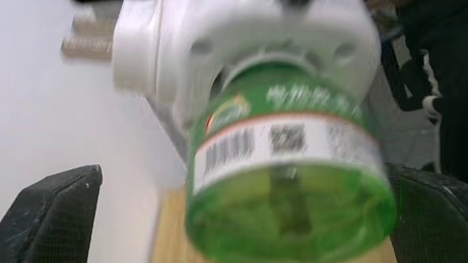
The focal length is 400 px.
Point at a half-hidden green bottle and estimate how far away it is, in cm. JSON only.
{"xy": [301, 151], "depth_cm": 7.1}
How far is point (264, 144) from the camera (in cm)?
7.2
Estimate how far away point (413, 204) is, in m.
0.081
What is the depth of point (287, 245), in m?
0.086
